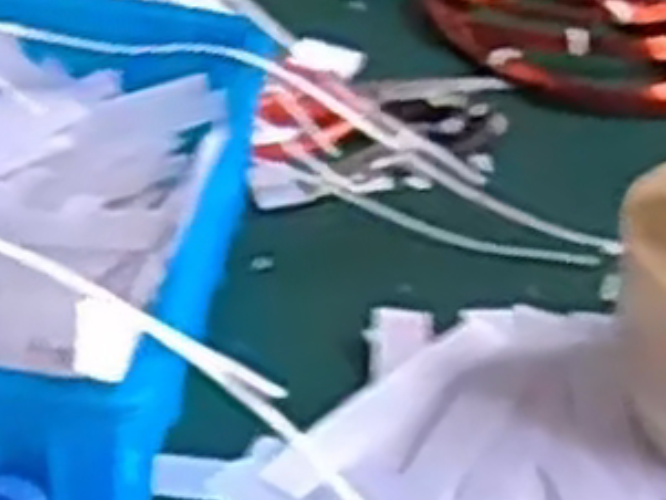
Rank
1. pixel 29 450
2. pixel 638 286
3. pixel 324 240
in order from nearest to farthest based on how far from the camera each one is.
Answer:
pixel 29 450, pixel 638 286, pixel 324 240

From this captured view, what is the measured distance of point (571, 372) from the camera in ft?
2.077

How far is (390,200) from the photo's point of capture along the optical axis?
2.469 ft

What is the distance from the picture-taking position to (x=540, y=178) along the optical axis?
0.788 m

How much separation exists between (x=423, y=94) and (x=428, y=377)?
0.237m

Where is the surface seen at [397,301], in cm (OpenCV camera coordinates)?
(2.6, 2.1, 67.8)

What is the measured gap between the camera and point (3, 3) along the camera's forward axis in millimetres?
712

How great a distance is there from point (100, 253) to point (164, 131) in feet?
0.383

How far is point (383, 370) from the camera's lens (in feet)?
2.085

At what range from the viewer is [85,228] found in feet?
1.928

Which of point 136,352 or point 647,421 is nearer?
point 136,352

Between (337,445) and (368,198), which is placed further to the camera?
(368,198)

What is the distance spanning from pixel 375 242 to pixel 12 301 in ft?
0.674

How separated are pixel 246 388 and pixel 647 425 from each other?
18.1 centimetres

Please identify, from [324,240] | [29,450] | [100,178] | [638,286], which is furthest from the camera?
[324,240]

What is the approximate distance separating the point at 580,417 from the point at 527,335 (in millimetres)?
54

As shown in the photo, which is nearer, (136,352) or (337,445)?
(136,352)

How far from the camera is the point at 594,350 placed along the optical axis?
64.3cm

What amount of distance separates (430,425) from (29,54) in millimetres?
251

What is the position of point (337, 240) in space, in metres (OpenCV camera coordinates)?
(0.002, -0.004, 0.724)

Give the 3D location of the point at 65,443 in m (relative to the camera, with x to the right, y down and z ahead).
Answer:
(-0.081, 0.059, 0.500)

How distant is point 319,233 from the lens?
726 millimetres

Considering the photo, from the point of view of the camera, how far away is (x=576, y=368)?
0.634 meters
